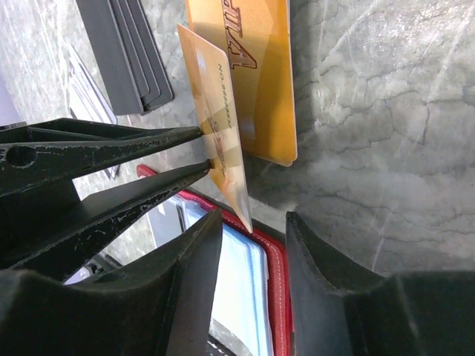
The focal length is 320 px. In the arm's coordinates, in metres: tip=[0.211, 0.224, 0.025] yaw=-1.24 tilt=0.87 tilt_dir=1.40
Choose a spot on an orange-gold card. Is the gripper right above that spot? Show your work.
Orange-gold card: pixel (205, 57)
Going straight down, the gripper lands at: (274, 204)
Error right in the image ≈ -0.018 m
Error up in the image ≈ 0.068 m
Image right, in the arm's axes = (cos(yaw), sin(yaw)) = (cos(-1.24), sin(-1.24)) = (0.325, -0.946)
Image up, in the arm's axes = (-sin(yaw), cos(yaw)) = (0.946, 0.325)
Move = error right × image right + error up × image up = -0.018 × (0.325, -0.946) + 0.068 × (0.946, 0.325) = (0.058, 0.039) m
Goal = tip + move = (0.211, 0.224) + (0.058, 0.039) = (0.269, 0.263) m
Length of the move = √(0.058² + 0.039²) = 0.070 m
Lined up (within 0.02 m)? 0.070 ≥ 0.02, so no
